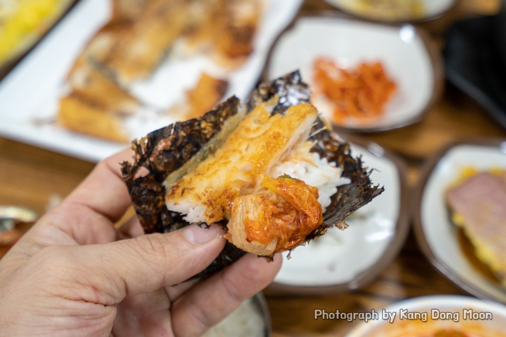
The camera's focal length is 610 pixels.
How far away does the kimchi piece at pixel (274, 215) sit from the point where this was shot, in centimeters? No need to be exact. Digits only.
20
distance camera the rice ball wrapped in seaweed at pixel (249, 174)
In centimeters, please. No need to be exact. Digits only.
22
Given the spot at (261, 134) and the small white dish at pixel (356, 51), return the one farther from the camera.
small white dish at pixel (356, 51)
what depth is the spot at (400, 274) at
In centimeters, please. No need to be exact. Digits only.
31
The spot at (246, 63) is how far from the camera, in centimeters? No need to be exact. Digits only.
41
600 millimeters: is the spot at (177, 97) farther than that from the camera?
no
